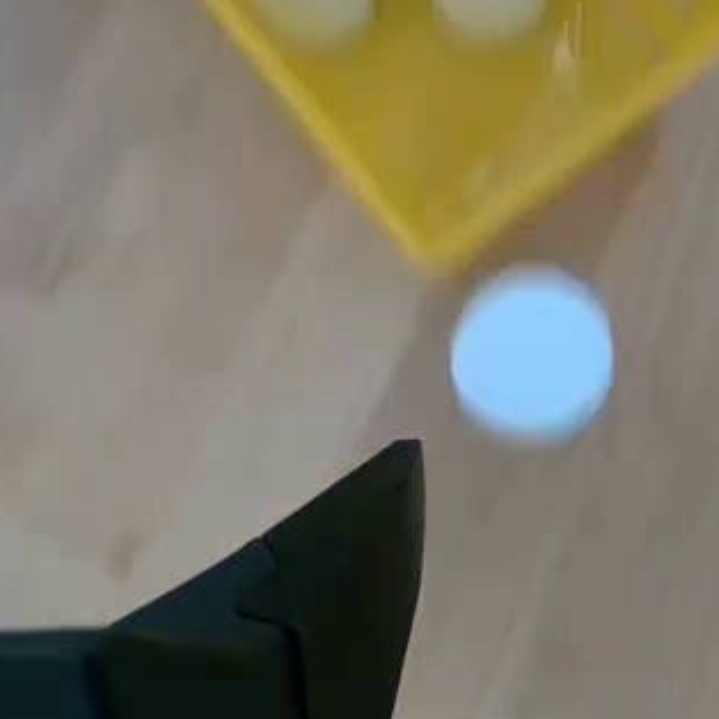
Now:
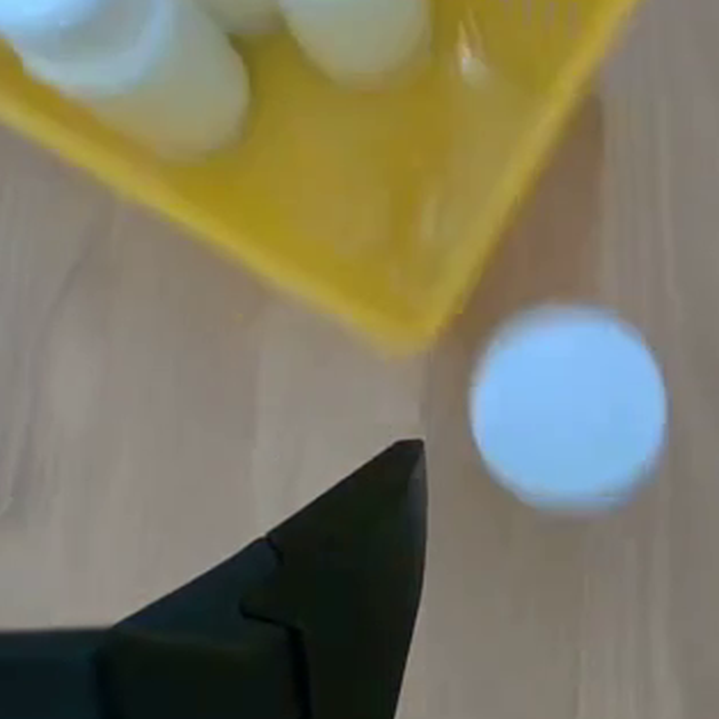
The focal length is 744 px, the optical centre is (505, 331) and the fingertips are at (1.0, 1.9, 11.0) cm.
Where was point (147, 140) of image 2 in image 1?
[274, 16]
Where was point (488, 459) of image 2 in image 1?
[459, 384]
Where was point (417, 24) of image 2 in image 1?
[532, 7]
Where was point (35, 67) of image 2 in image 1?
out of view
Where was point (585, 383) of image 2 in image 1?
[547, 341]
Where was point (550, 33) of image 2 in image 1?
[637, 57]
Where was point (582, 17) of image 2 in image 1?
[665, 54]
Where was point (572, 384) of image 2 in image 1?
[538, 339]
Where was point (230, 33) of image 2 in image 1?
out of view
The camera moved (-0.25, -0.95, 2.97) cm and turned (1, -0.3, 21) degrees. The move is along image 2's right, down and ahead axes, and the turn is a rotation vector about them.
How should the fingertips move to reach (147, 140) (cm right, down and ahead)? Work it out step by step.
Match in image 1: (274, 16)
Lens distortion: small
Without the rotation = (274, 16) rotated by (-1, 0.3, -21) degrees = (185, 133)
Shift in x = 185 - 147 = 38 px
Pixels from centre = 185 - 505 = -320 px
Depth = (focal length * move right - pixels from centre * move ahead) / shift = (744 * (-0.25) - (-320) * 2.97) / 38 = (-186 - (-950.4)) / 38 = 764.4 / 38 = 20.1 cm
Right of the camera = (x - centre x) * depth / focal length = (147 - 505) * 20.1 / 744 = -9.7 cm
Down from the camera = (y - centre y) * depth / focal length = (140 - 331) * 20.1 / 744 = -5.2 cm
Offset = (right, down, depth) - fingertips = (-9.7, -5.2, 20.1) - (1.0, 1.9, 11.0) = (-10.7, -7.1, 9.1) cm
Would the fingertips close on that exact spot? no
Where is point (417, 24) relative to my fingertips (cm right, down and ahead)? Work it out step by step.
Match in image 1: (532, 7)
Lens distortion: small
Without the rotation = (532, 7) rotated by (-1, 0.3, -21) degrees = (421, 33)
Shift in y = 33 - 24 = 9 px, too small to triangulate
Estimated depth ~ 20.3 cm
Right of the camera = (x - centre x) * depth / focal length = (417 - 505) * 20.3 / 744 = -2.4 cm
Down from the camera = (y - centre y) * depth / focal length = (24 - 331) * 20.3 / 744 = -8.4 cm
Offset = (right, down, depth) - fingertips = (-2.4, -8.4, 20.3) - (1.0, 1.9, 11.0) = (-3.4, -10.3, 9.3) cm
Would the fingertips close on that exact spot? no
